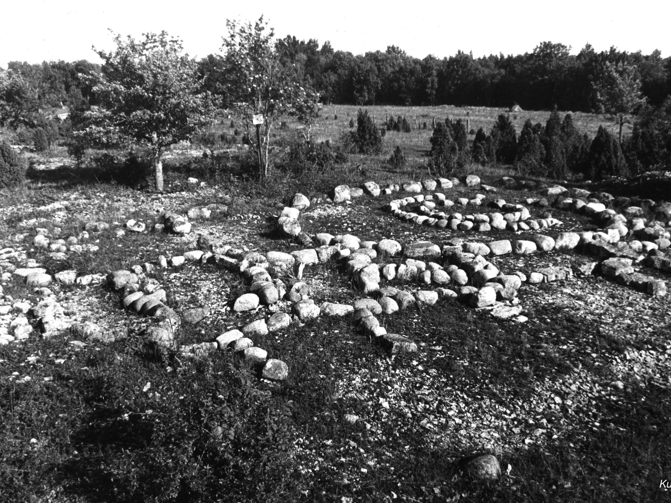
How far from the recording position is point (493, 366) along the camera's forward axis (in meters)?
5.77

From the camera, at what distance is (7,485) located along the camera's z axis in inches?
157

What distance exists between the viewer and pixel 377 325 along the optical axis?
6.44m

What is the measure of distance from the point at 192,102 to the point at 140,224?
3.69m

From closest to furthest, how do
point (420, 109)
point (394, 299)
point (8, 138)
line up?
1. point (394, 299)
2. point (8, 138)
3. point (420, 109)

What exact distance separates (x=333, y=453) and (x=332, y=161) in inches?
464

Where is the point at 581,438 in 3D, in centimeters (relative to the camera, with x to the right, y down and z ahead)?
(234, 177, 474)

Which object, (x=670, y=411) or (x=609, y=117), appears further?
(x=609, y=117)

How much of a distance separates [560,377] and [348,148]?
51.1ft

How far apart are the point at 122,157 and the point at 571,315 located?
47.0 ft

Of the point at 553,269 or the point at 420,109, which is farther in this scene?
the point at 420,109

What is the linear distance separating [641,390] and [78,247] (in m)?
9.08

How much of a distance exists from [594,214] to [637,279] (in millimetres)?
3935

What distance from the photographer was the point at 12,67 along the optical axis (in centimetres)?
3975

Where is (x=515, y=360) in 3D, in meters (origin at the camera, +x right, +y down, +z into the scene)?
(2.12, 1.29, 5.87)

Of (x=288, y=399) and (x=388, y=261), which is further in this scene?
(x=388, y=261)

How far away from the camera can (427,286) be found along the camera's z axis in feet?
25.8

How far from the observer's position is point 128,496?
13.1 feet

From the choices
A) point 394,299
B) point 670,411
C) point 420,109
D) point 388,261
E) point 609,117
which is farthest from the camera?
point 420,109

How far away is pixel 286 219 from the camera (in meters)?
10.1

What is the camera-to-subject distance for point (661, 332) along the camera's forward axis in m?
6.50

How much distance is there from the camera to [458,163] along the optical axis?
52.8ft

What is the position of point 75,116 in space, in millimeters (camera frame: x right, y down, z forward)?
(-11370, -5935, 21743)
